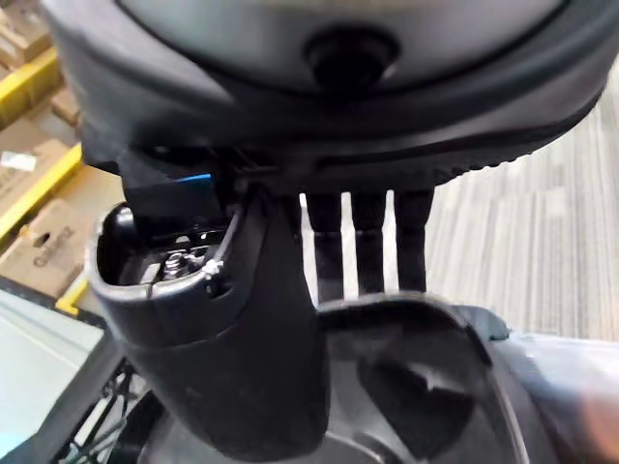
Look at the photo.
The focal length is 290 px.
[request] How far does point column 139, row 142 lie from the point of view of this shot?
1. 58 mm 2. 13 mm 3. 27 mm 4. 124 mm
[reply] 1
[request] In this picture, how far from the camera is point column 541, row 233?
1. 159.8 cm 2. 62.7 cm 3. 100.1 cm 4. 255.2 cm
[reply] 2
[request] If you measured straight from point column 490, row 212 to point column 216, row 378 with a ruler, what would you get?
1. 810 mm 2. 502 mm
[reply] 1
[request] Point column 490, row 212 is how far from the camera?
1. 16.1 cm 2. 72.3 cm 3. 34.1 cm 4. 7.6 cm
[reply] 2
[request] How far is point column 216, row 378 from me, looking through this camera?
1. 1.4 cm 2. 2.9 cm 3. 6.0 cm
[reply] 3
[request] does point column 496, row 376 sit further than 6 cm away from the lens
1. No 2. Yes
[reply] 2
